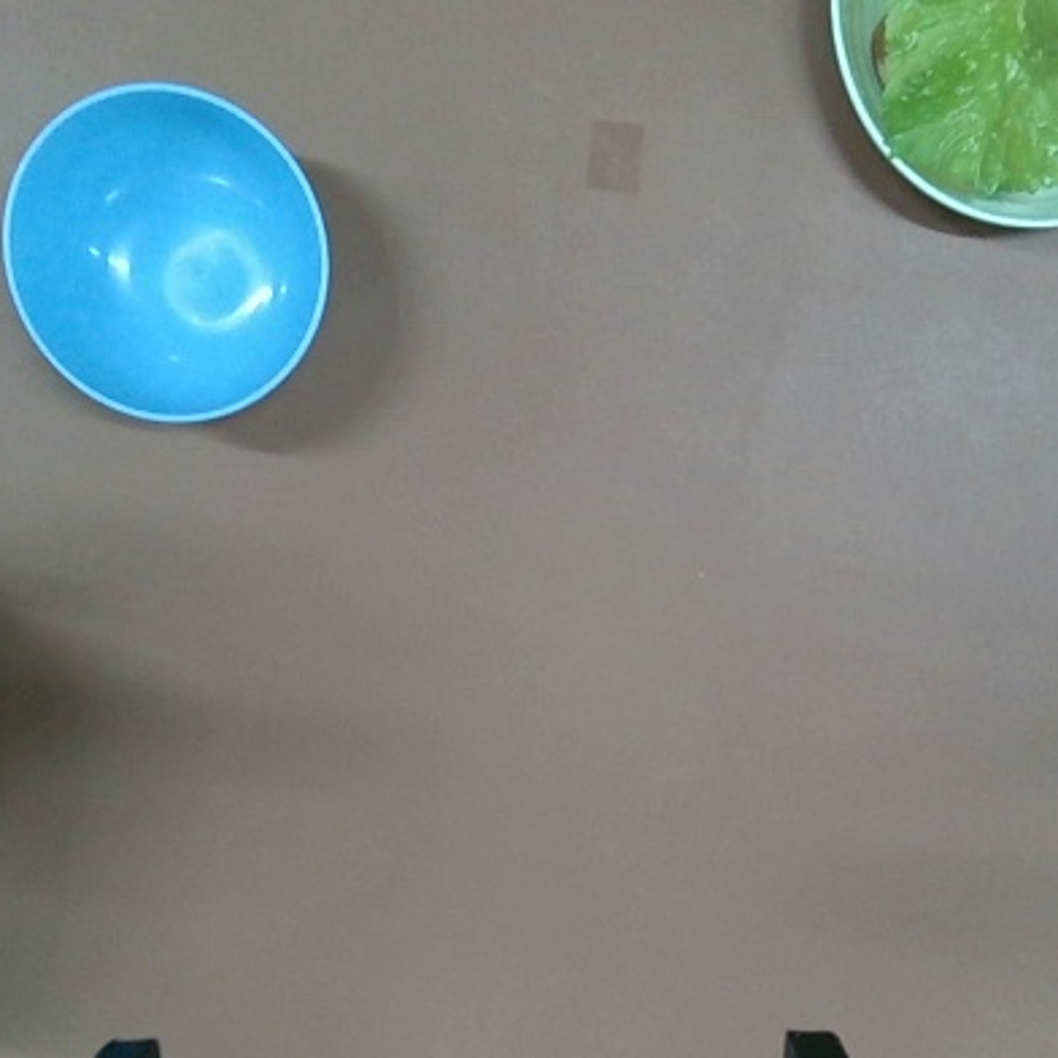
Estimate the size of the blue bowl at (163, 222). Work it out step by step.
Physical span ≈ 13.4 cm
Edges: (53, 364), (277, 141)
Span in pixels = sqrt((277 - 53)^2 + (364 - 141)^2) = 316 px
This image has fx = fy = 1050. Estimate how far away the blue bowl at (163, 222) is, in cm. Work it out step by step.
Distance from the camera = focal length * physical span / span in pixels = 1050 * 13.4 / 316 = 44.5 cm
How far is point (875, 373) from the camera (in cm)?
50.9
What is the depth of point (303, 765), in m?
0.54
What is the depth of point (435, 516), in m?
0.52
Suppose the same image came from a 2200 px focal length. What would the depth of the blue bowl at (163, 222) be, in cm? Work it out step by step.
Distance from the camera = focal length * physical span / span in pixels = 2200 * 13.4 / 316 = 93.3 cm
